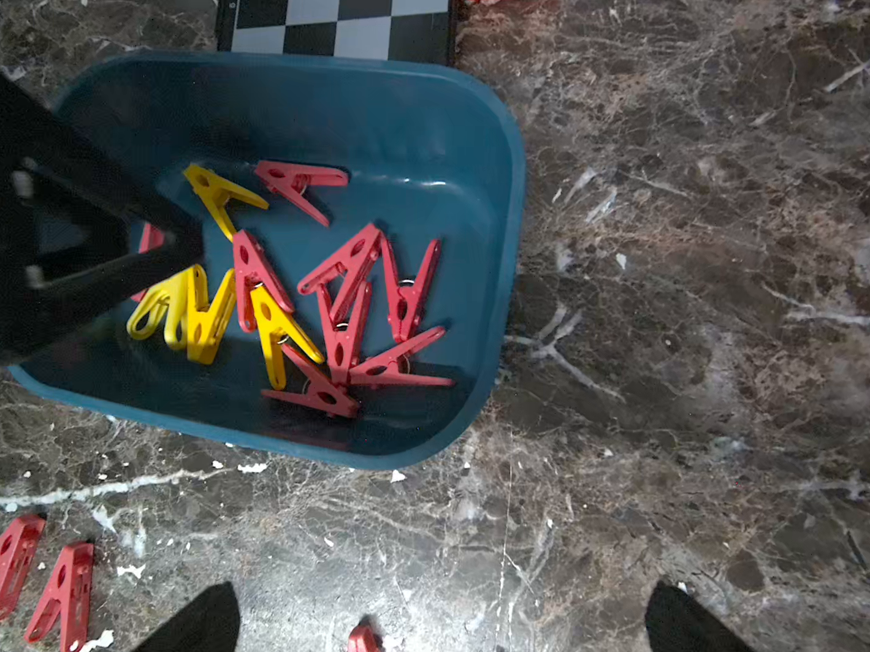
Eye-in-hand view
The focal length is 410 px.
Reading the picture upward from its lower edge, which comes last, the yellow pin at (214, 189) or the red clothespin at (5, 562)? The yellow pin.
If the image were rotated 90 degrees clockwise, would the red clothespin be below or above the yellow pin? Above.
If the photo is rotated 180 degrees, on which side of the red clothespin does the yellow pin appear, left or right? Left.
